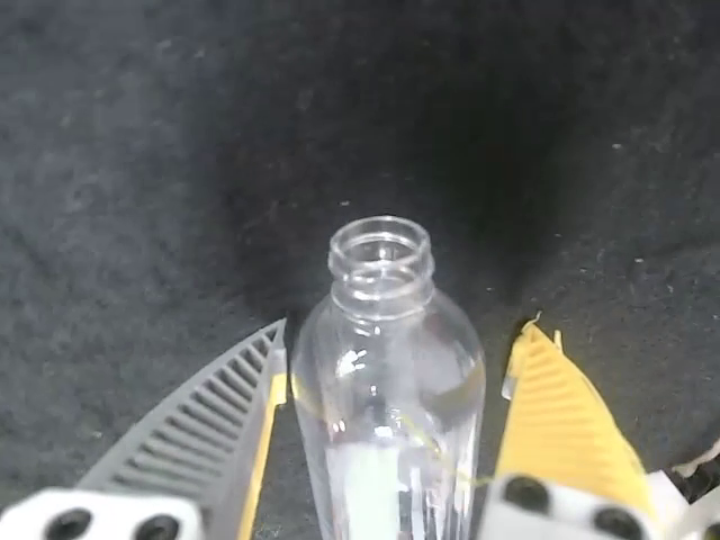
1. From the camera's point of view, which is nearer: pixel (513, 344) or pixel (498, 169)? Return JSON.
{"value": "pixel (498, 169)"}
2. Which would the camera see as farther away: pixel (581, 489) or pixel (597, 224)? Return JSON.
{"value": "pixel (597, 224)"}
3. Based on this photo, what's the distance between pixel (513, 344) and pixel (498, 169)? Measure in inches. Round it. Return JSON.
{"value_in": 2}
